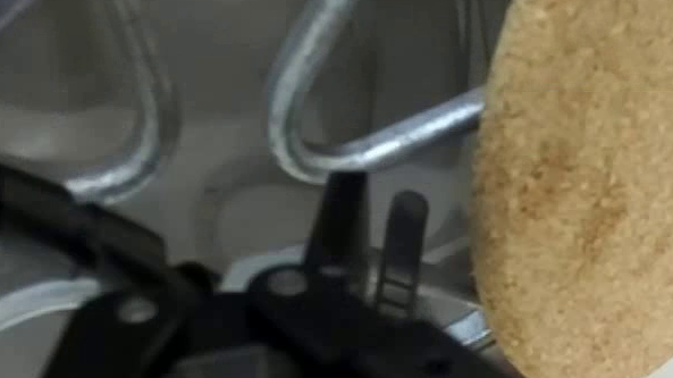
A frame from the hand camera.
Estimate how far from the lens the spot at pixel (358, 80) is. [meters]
roughly 0.208 m
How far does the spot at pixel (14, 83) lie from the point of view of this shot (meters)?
roughly 0.168 m
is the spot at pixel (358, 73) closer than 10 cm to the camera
no
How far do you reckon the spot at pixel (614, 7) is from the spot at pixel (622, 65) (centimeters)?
roughly 1.5 cm
